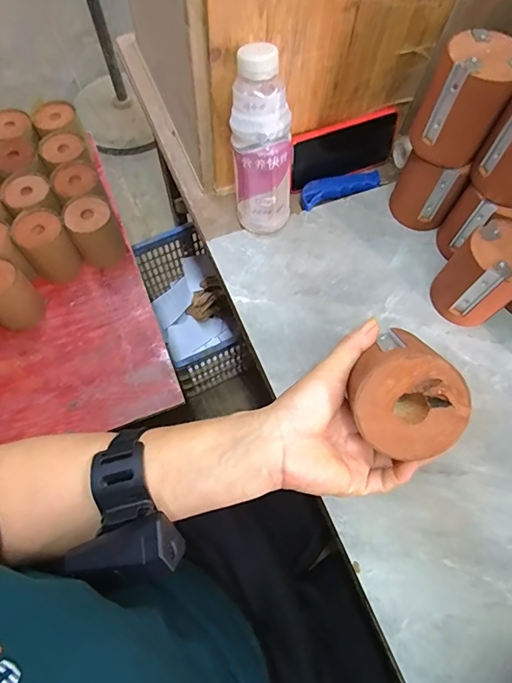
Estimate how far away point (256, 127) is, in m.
0.442
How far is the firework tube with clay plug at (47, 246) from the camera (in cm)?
76.5
